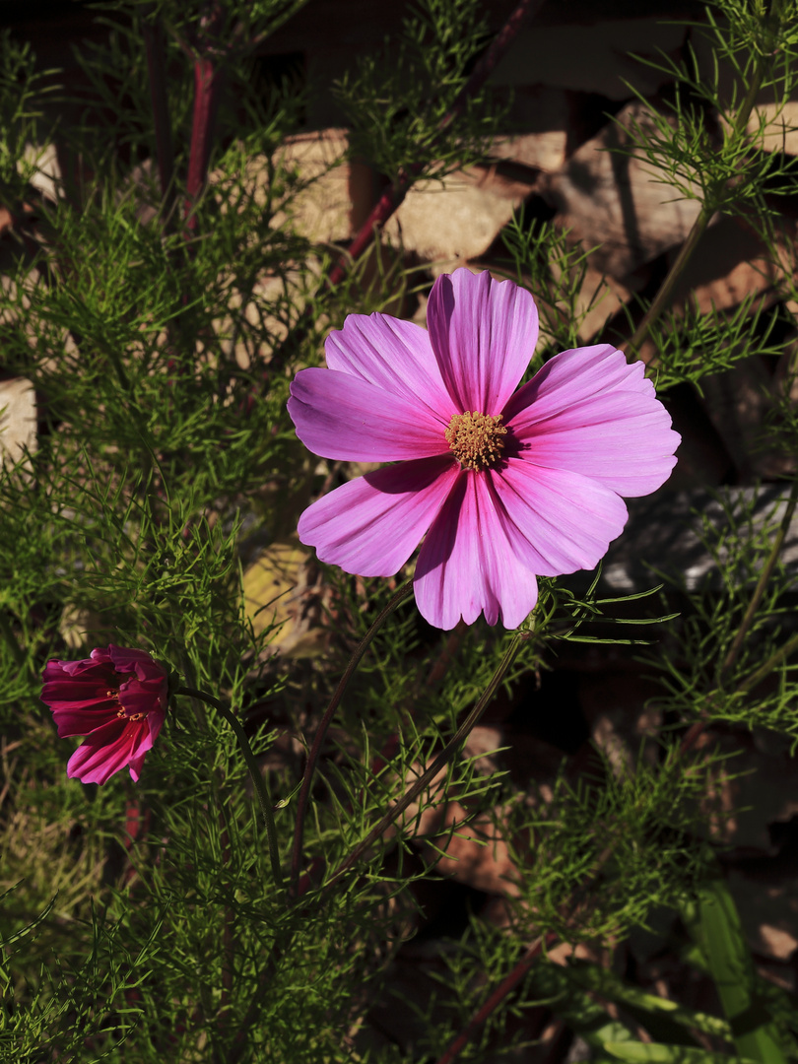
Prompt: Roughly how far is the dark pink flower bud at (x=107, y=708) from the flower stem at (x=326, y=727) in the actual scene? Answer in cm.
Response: Around 4.7 cm

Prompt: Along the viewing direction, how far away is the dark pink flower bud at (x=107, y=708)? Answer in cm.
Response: Around 23.0 cm

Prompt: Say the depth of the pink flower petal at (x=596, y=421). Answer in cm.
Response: Around 21.7 cm

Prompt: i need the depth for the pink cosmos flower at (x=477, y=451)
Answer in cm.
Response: Around 22.0 cm

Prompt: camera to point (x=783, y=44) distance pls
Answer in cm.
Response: Around 29.6 cm

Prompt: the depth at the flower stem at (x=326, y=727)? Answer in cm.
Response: Around 22.0 cm

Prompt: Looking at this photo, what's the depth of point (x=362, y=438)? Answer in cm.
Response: Around 21.7 cm

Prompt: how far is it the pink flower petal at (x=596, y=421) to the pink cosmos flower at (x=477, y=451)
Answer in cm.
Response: Around 2.4 cm

